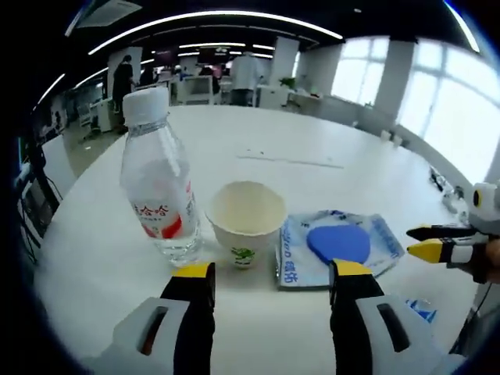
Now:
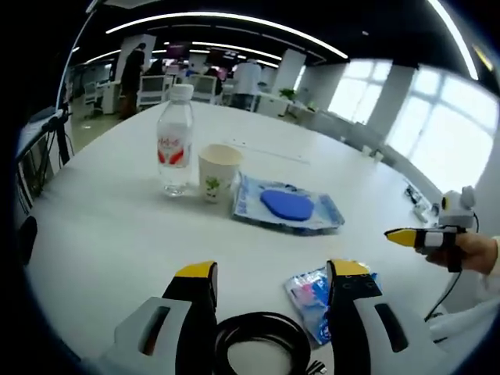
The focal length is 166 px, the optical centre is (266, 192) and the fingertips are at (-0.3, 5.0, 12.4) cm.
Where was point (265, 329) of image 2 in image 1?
out of view
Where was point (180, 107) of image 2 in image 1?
[152, 135]
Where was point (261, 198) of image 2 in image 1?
[308, 244]
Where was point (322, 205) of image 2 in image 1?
[376, 232]
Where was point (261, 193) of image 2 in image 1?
[306, 235]
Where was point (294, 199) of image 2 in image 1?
[346, 233]
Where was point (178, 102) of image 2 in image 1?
[147, 129]
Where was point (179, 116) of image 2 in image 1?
[155, 151]
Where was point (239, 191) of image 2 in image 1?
[281, 246]
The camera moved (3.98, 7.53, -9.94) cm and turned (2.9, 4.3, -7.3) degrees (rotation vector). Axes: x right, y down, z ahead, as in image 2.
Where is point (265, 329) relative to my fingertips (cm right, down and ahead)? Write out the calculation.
Same point in image 1: out of view, so can't triangulate
Depth by eye ≈ 13.3 cm
Right of the camera ≈ -0.1 cm
Down from the camera ≈ 14.6 cm
Offset = (right, down, depth) − fingertips = (-0.1, 14.6, 13.3) − (-0.3, 5.0, 12.4) = (0.2, 9.6, 0.9) cm
Between the fingers? no
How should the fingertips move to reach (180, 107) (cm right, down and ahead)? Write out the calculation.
Same point in image 1: (152, 135)
Lens distortion: too large to triangulate
Depth by eye ≈ 17.9 cm
Right of the camera ≈ -11.4 cm
Down from the camera ≈ -11.4 cm
Offset = (right, down, depth) − fingertips = (-11.4, -11.4, 17.9) − (-0.3, 5.0, 12.4) = (-11.1, -16.4, 5.5) cm
Between the fingers? no
